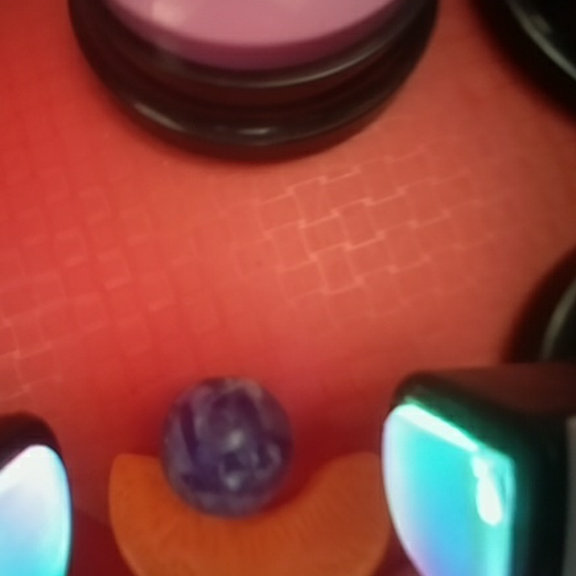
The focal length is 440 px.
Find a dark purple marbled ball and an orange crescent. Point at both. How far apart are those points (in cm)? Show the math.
Dark purple marbled ball: pixel (226, 444), depth ≈ 7.6 cm
Orange crescent: pixel (254, 550), depth ≈ 8.2 cm
Difference across the image ≈ 2.4 cm
Depth difference = 8.2 - 7.6 = 0.6 cm
Total distance = √(difference across the image² + depth difference²) = √(2.4² + 0.6²) = 2.5 cm
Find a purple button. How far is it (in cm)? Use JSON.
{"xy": [254, 40], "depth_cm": 7.3}
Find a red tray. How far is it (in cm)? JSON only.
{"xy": [94, 264], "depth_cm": 10.1}
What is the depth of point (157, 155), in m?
0.103
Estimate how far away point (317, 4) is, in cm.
7.2
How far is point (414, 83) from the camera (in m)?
0.104
